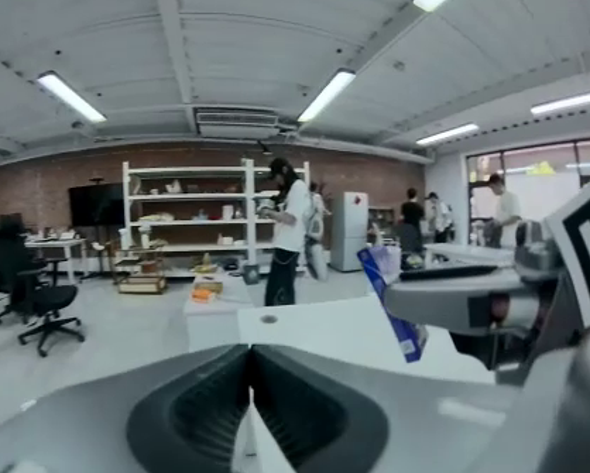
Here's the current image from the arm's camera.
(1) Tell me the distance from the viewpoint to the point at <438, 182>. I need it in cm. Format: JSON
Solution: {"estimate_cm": 489.2}
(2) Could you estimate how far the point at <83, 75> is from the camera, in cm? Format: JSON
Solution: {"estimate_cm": 133.0}
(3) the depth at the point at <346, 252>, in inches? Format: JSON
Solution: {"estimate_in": 155.2}
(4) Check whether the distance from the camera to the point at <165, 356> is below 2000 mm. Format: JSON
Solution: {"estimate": true}
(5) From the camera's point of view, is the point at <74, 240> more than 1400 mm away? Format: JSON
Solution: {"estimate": true}
